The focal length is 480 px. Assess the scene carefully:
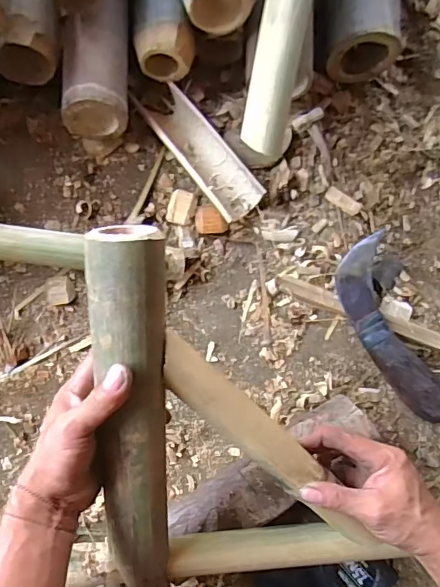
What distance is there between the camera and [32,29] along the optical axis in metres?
0.514

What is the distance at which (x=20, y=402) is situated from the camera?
0.510 metres

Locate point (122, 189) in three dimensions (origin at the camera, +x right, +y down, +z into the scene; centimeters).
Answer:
(-11.4, -10.8, 58.1)

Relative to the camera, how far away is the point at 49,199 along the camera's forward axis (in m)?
0.566

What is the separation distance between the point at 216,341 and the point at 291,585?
29.1cm

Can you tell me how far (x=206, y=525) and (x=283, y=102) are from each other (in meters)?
0.399

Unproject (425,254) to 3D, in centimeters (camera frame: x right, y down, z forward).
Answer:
(23.9, -3.5, 60.9)

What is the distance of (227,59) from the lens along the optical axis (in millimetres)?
596

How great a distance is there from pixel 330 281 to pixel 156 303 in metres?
0.297

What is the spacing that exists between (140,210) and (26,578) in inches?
15.92

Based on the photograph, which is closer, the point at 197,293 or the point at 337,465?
the point at 337,465

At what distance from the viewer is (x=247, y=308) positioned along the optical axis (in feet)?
1.852

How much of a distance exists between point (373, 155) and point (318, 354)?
0.795 ft

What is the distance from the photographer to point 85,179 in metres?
0.577

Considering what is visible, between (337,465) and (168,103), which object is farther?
(168,103)

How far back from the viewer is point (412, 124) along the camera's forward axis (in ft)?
2.095

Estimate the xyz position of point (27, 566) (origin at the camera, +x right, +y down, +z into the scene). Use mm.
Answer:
(-134, 187, 287)

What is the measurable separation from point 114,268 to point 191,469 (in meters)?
0.302

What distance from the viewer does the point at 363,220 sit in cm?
60.2

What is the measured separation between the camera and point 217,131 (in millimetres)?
596
